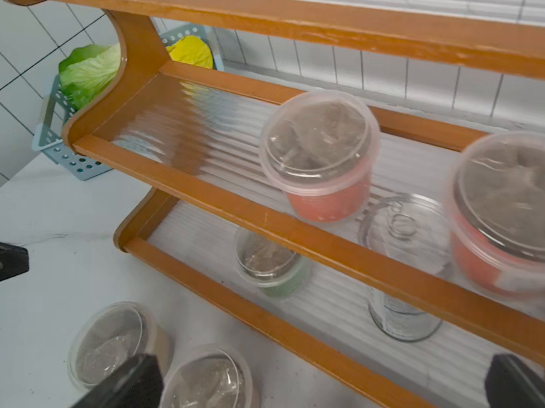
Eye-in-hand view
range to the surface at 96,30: 75 cm
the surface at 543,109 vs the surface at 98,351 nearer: the surface at 98,351
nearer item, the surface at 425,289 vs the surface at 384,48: the surface at 384,48
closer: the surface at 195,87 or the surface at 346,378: the surface at 346,378
